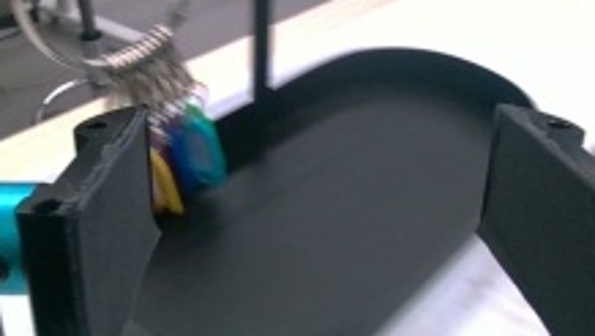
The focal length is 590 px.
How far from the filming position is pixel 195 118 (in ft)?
0.991

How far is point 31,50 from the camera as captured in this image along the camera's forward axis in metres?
1.803

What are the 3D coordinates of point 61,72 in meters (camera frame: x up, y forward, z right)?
(0.281, 1.695, -0.694)

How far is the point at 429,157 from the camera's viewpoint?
384 millimetres

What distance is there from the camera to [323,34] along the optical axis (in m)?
0.525

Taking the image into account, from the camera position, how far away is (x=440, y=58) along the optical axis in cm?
43.0

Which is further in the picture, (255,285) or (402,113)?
(402,113)

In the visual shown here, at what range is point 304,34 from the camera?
55.0cm

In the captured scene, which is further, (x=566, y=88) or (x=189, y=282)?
(x=566, y=88)

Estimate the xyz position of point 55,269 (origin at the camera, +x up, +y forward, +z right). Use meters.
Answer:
(-0.013, 0.073, -0.030)

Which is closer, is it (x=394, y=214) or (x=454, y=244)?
(x=454, y=244)

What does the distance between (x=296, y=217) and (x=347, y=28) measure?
253 millimetres

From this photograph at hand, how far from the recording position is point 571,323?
0.088m

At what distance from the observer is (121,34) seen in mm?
1750

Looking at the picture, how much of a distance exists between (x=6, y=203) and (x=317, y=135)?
326 millimetres

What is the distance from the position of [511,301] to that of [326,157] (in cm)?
14.1

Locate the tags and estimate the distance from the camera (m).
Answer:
[186, 154], 0.313 m

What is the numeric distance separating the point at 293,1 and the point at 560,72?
1.771 metres
